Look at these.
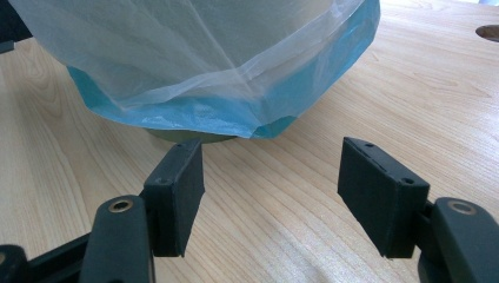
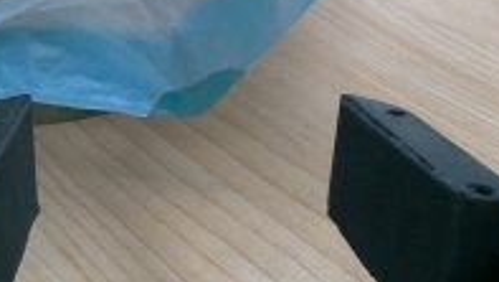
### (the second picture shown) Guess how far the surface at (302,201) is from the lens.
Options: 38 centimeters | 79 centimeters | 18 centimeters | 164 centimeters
18 centimeters

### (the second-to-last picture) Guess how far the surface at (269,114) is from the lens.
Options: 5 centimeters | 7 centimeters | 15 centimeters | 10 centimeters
15 centimeters

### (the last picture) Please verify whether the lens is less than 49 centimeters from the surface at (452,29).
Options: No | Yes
Yes

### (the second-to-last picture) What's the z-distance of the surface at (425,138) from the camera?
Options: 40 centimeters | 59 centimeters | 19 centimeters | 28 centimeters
19 centimeters

